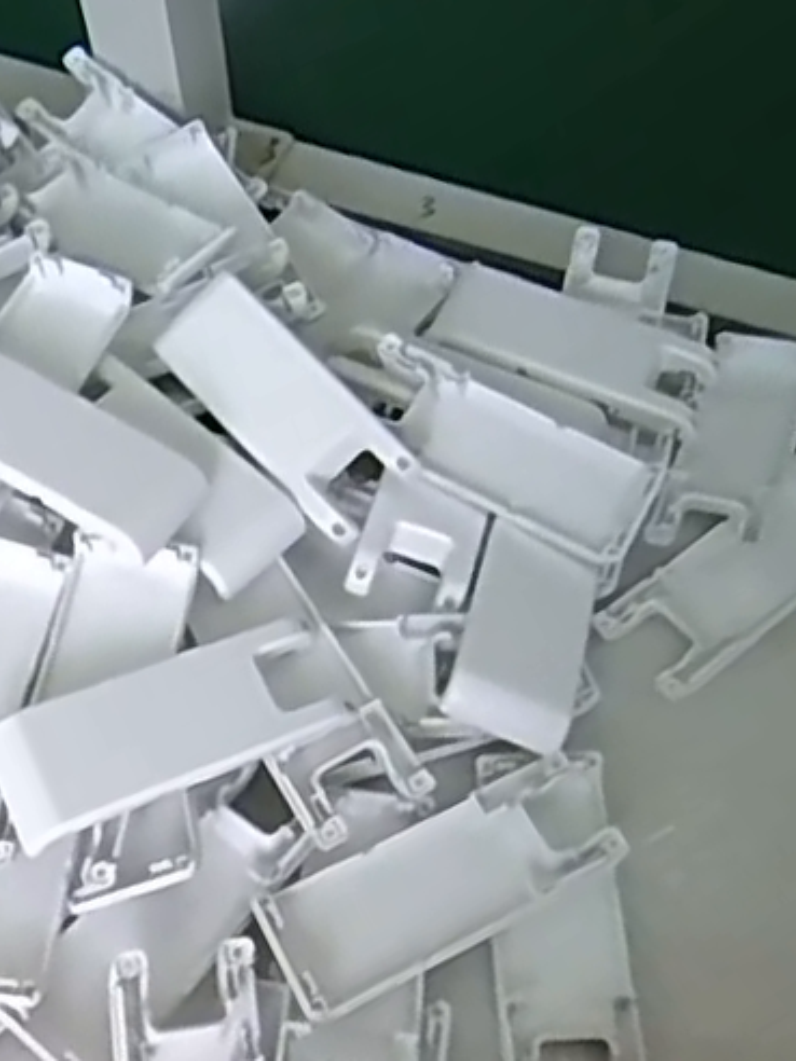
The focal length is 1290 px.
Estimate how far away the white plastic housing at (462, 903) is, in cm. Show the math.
Opposite edges: (275, 957), (597, 792)
Physical size ≈ 10.5 cm
Apparent size = √((597 − 275)² + (957 − 792)²) = 362 px
Depth = focal length × physical size / apparent size = 1290 × 10.5 / 362 = 37.4 cm
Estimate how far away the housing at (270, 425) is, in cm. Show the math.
Opposite edges: (157, 339), (354, 535)
Physical size ≈ 9.4 cm
Apparent size = √((354 − 157)² + (535 − 339)²) = 278 px
Depth = focal length × physical size / apparent size = 1290 × 9.4 / 278 = 43.6 cm
